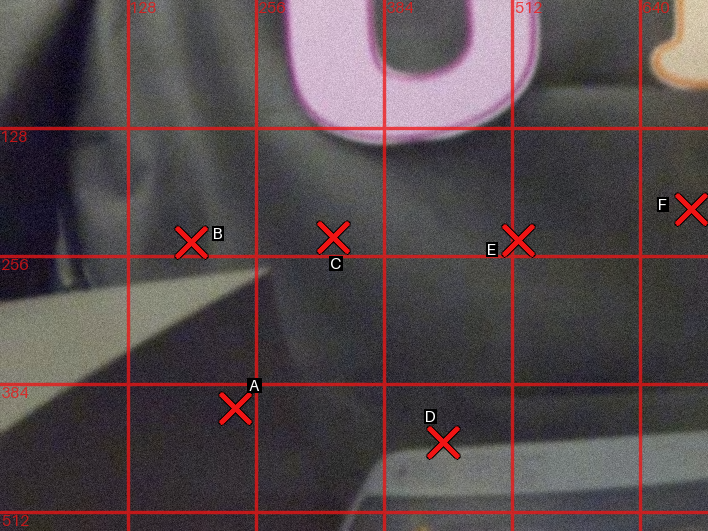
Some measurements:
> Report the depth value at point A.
32.7 cm.
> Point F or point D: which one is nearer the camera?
Point F.
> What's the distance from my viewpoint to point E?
54.5 cm.
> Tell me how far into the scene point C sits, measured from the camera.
62.5 cm.
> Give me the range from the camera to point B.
69.1 cm.
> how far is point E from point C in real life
20.3 cm.
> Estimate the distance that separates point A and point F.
44.6 cm.
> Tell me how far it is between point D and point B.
41.8 cm.
